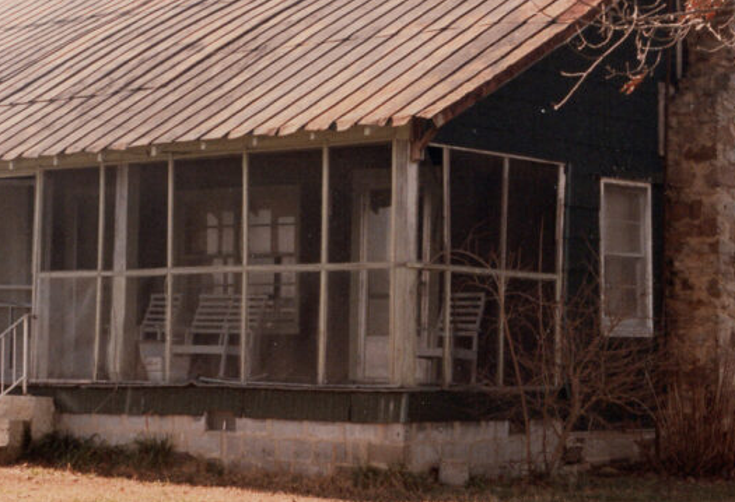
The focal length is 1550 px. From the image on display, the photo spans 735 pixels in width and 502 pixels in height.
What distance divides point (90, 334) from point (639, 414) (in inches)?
233

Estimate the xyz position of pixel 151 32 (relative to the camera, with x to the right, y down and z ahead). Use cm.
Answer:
(-261, -264, 1885)

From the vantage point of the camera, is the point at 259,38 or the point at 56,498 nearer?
the point at 56,498

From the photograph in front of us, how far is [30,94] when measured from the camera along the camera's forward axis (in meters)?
18.2

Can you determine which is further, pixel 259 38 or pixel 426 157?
pixel 259 38

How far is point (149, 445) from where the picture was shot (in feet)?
50.5

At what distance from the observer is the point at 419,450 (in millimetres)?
13582

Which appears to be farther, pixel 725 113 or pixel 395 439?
pixel 725 113

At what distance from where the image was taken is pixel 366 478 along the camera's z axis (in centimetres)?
1353

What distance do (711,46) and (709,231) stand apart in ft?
6.58

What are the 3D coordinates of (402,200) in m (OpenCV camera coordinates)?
(0.31, -0.44, 13.57)

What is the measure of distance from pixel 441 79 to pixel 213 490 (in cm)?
418

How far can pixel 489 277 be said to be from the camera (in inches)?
571

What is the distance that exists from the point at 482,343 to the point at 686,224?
285cm

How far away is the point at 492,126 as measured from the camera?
14370mm

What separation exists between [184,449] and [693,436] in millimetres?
4948

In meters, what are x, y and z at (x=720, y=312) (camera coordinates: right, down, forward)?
(3.59, 0.63, 15.82)

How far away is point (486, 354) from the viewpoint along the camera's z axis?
1486 centimetres

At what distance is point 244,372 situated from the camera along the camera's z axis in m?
15.0

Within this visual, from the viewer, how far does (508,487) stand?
45.3ft

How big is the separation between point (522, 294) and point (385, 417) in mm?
1923
